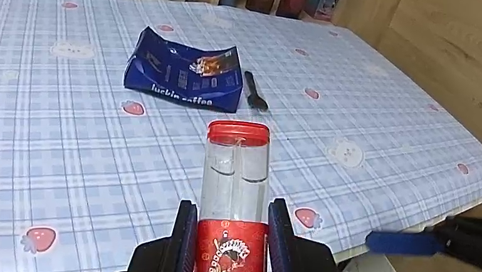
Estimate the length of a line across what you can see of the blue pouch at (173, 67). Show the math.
Real span ≈ 14.4 cm
Edge pixels: (131, 57), (242, 83)
Apparent span = √((242 - 131)² + (83 - 57)²) = 114 px
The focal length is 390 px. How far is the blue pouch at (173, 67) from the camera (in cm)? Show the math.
Distance = focal length × real span / apparent span = 390 × 14.4 / 114 = 49.3 cm
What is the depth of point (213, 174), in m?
0.125
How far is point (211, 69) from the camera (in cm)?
53.7
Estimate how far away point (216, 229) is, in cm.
11.4
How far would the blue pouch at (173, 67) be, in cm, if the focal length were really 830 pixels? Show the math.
Distance = focal length × real span / apparent span = 830 × 14.4 / 114 = 104.8 cm
